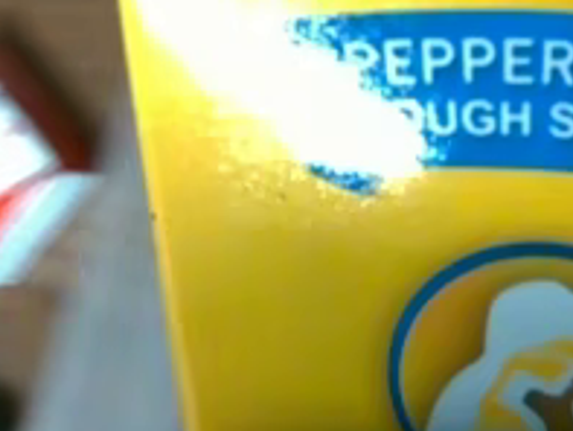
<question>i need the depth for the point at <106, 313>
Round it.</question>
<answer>approximately 31cm</answer>
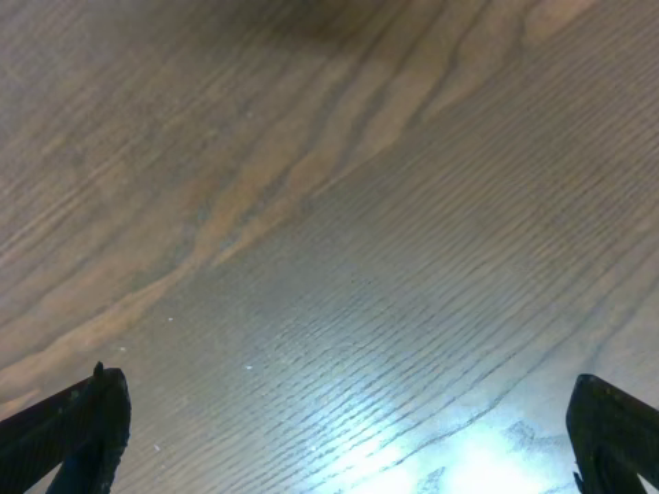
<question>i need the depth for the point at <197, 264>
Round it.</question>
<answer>approximately 27cm</answer>
